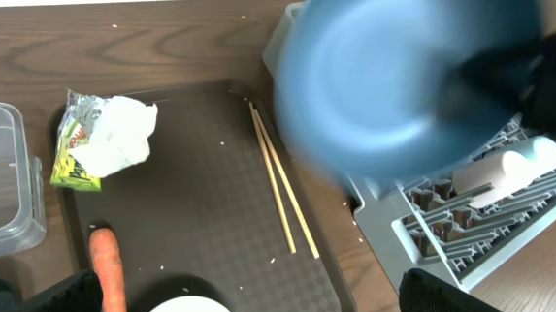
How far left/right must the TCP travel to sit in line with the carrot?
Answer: Left: 15.8 cm
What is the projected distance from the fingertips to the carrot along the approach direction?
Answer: Approximately 19.9 cm
